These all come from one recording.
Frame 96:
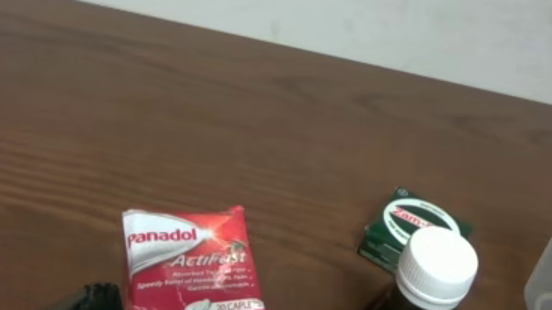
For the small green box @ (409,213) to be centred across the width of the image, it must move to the left.
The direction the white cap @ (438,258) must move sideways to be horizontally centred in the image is left.
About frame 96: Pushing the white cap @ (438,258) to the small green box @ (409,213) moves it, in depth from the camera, farther
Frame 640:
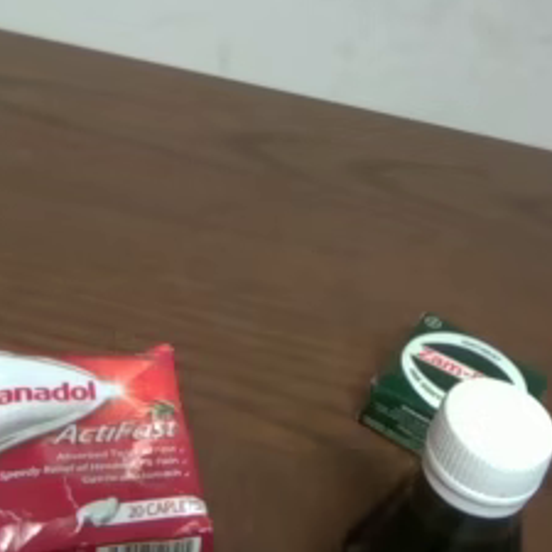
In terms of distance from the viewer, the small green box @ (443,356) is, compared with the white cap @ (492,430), farther.
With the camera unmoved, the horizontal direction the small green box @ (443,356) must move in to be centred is left.
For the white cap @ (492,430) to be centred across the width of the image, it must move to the left.
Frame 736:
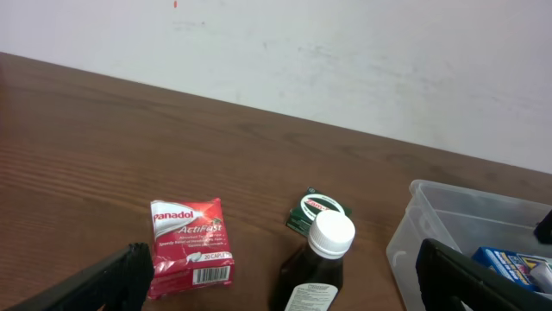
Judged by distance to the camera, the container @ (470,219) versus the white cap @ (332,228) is farther.
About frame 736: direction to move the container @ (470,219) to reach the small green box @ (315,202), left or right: left
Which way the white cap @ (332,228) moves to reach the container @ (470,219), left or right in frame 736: right.
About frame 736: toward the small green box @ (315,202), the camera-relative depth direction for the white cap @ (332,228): farther
